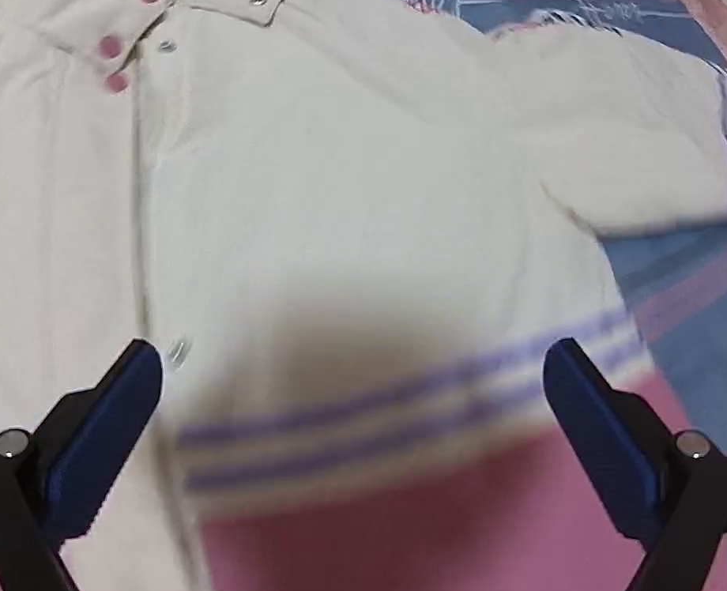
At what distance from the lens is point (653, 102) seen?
28.8cm

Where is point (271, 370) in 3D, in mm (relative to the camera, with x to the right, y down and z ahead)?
(-40, 34, 213)

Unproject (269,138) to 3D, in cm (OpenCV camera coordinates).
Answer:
(-5.1, -8.4, 25.0)

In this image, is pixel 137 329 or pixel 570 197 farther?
pixel 570 197

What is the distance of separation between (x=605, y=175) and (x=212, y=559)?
290 mm

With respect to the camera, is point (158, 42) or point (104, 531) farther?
point (158, 42)

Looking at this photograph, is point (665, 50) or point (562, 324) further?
point (665, 50)

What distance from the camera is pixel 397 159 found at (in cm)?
25.1

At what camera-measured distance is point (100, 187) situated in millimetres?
228

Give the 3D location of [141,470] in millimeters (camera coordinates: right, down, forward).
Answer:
(-95, 80, 188)

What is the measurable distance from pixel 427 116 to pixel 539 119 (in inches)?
2.75

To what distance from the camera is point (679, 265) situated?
0.955ft

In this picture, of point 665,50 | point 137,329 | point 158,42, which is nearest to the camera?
point 137,329

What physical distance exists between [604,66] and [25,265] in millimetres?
384

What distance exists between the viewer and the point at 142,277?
8.76 inches

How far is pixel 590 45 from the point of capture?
293 mm

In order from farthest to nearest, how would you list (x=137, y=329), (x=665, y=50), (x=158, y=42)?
(x=665, y=50) → (x=158, y=42) → (x=137, y=329)

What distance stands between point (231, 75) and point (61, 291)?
15.6 cm

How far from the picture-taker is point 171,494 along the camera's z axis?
0.187 metres

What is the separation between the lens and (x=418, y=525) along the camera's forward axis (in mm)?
194

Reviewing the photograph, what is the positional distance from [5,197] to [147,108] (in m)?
0.099

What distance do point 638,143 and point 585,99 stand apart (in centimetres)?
4.6

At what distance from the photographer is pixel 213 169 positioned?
0.792 ft
